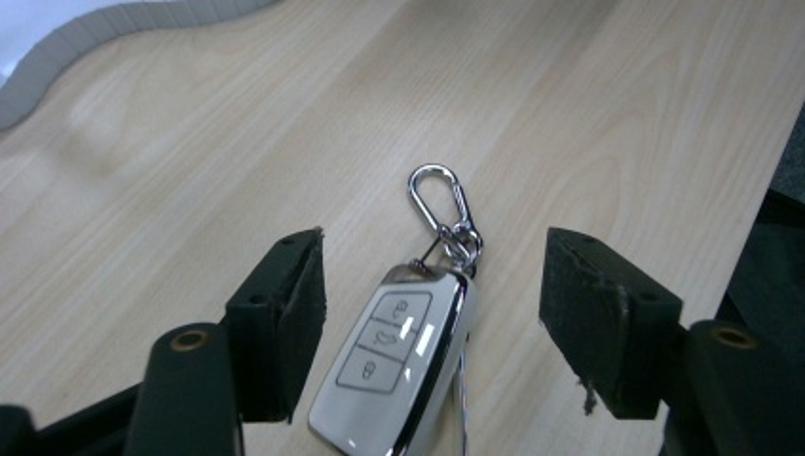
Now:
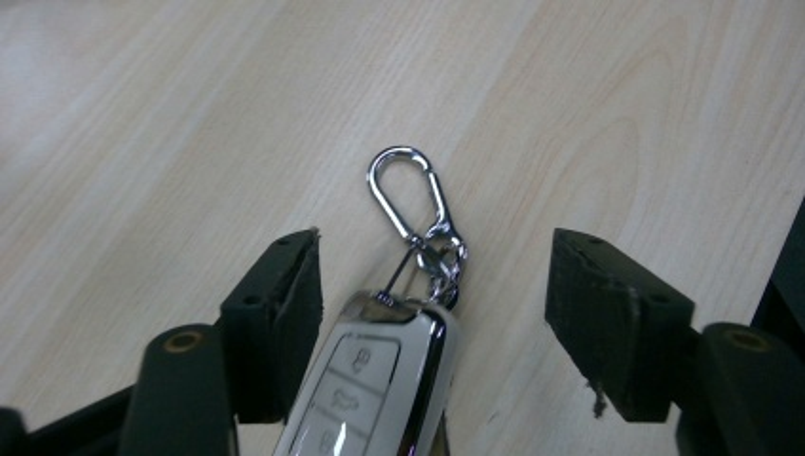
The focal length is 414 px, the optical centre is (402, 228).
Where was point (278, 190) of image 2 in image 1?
[337, 190]
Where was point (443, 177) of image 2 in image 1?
[466, 190]
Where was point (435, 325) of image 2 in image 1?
[459, 286]
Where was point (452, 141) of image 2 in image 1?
[474, 164]
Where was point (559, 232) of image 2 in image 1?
[553, 232]
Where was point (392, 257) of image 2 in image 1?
[423, 246]
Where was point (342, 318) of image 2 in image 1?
[385, 282]
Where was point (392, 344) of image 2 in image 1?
[425, 296]
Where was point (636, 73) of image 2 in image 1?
[618, 125]
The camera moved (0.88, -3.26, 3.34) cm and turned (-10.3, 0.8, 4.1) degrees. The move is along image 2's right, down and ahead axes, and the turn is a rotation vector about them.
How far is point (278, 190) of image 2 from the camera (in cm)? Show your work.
Same point in image 1: (337, 190)
Lens distortion: small
With the camera's turn undone = (337, 190) rotated by (10.3, -0.8, -4.1) degrees = (323, 118)
Disparity in y = 118 − 190 = -72 px
Pixels from centre = 118 − 228 = -110 px
Depth = (focal length × move down − pixels from centre × move ahead) ÷ disparity = (414 × (-3.26) − (-110) × 3.34) ÷ (-72) = (-1349.64 − (-367.4)) ÷ (-72) = -982.24 ÷ (-72) = 13.6 cm
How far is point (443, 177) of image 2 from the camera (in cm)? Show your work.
Same point in image 1: (466, 190)
Lens distortion: small
With the camera's turn undone = (466, 190) rotated by (10.3, -0.8, -4.1) degrees = (456, 109)
Disparity in y = 109 − 177 = -68 px
Pixels from centre = 109 − 228 = -119 px
Depth = (focal length × move down − pixels from centre × move ahead) ÷ disparity = (414 × (-3.26) − (-119) × 3.34) ÷ (-68) = (-1349.64 − (-397.46)) ÷ (-68) = -952.18 ÷ (-68) = 14.0 cm
